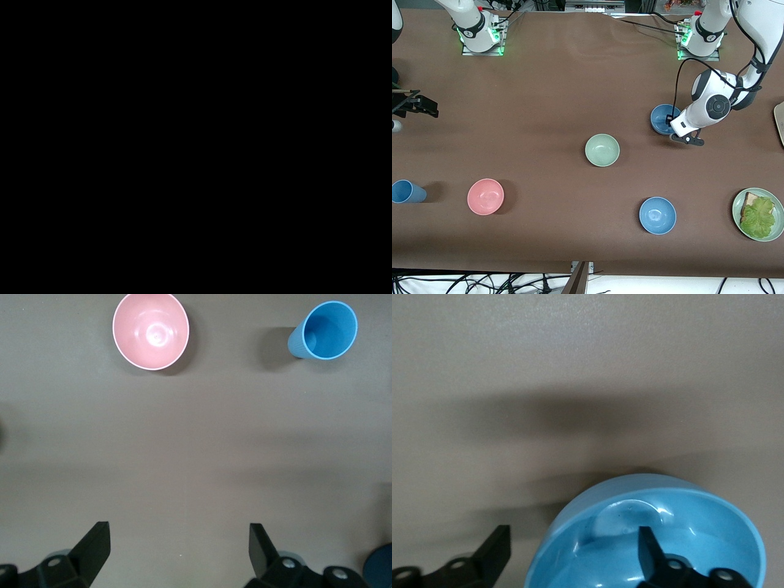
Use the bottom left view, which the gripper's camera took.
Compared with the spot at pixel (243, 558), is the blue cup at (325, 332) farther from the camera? nope
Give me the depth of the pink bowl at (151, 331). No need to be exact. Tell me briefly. The pink bowl at (151, 331) sits 455 millimetres from the camera.
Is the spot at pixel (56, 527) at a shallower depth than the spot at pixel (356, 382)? nope
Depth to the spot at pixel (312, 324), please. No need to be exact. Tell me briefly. Looking through the camera, the spot at pixel (312, 324) is about 430 millimetres away.
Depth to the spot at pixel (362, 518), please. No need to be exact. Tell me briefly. From the viewpoint of this photo, the spot at pixel (362, 518) is 543 millimetres away.
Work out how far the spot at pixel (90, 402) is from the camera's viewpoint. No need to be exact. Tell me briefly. From the lens, the spot at pixel (90, 402) is about 501 millimetres away.
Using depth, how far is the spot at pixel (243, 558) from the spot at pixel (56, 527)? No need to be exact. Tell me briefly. From the spot at pixel (243, 558) to the spot at pixel (56, 527) it is 465 millimetres.
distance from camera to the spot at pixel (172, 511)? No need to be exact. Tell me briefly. From the viewpoint of this photo, the spot at pixel (172, 511) is 555 millimetres away.
